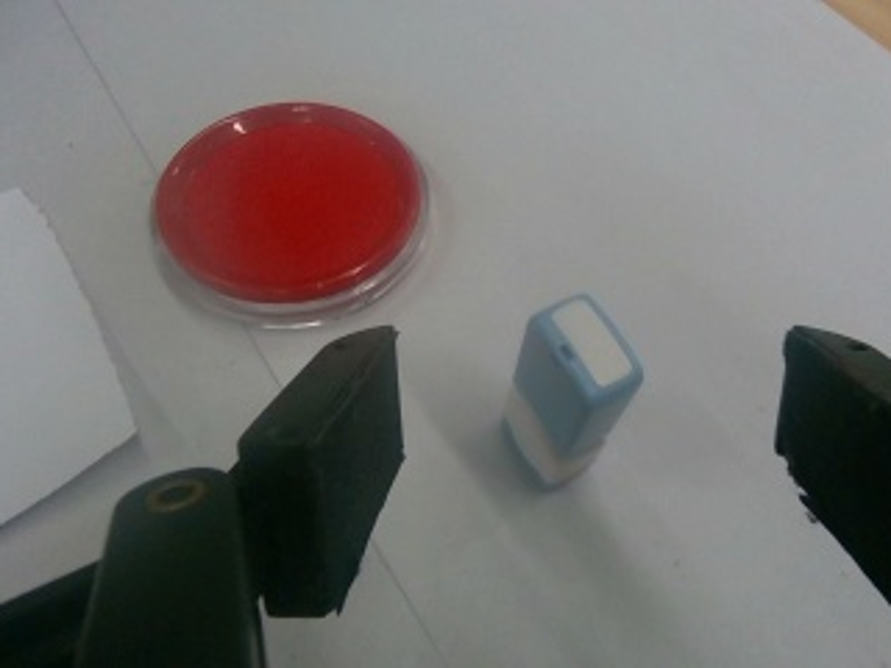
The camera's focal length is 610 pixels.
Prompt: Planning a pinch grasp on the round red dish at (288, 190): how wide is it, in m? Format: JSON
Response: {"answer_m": 0.076}

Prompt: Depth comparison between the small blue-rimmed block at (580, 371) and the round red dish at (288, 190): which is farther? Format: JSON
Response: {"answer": "round red dish"}

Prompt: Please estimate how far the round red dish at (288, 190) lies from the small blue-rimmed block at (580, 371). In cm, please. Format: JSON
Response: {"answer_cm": 12.1}

